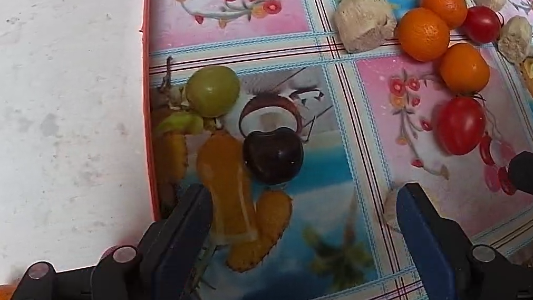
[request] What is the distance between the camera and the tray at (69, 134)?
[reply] 14.1 cm
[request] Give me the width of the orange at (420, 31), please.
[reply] 3.4 cm
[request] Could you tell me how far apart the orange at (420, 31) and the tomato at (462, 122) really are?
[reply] 6.0 cm
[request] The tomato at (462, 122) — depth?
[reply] 16.8 cm
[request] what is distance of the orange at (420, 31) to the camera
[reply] 18.6 cm
